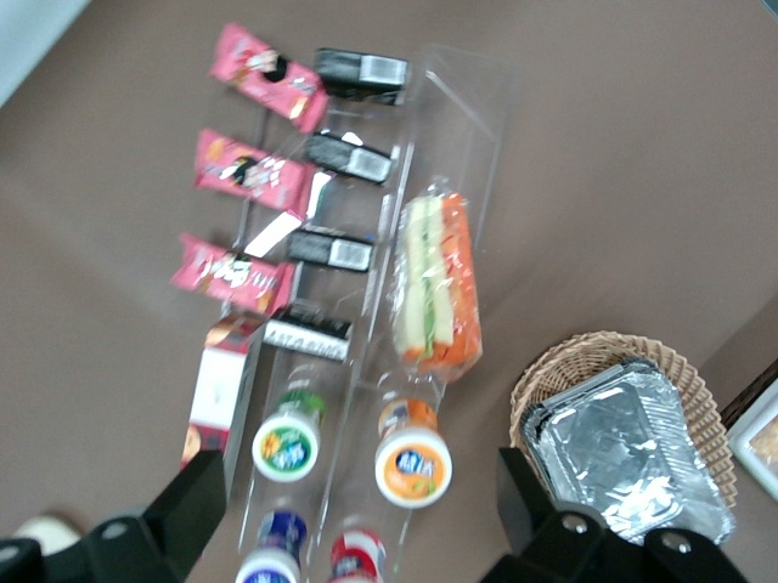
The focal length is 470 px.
Query: Where is the orange-lidded cup @ [413, 460] vertically relative to where my hand is pointing, in the wrist camera image?
Result: 0.087 meters down.
Query: Looking down from my wrist, is the green-lidded cup @ [288, 445] off to my left?
Result: Yes.
Query: Determine the lateral and vertical displacement of the end effector required to align it with the sandwich @ [438, 286] in the gripper frame.
Result: 0.039 meters to the right, 0.035 meters up.
Query: Which side would I find the orange-lidded cup @ [413, 460] on relative to my fingers, left or right?
Result: Right.
Query: Suppose you drive the end effector forward by 0.07 meters. Would you still come up short of the sandwich @ [438, 286]?
Result: Yes.
Query: How far is the orange-lidded cup @ [413, 460] beyond where the jaws currently end, along the gripper axis?
Result: Roughly 0.164 meters.
Query: Forward distance along the approach axis, fingertips to the green-lidded cup @ [288, 445]?
Result: Roughly 0.222 meters.
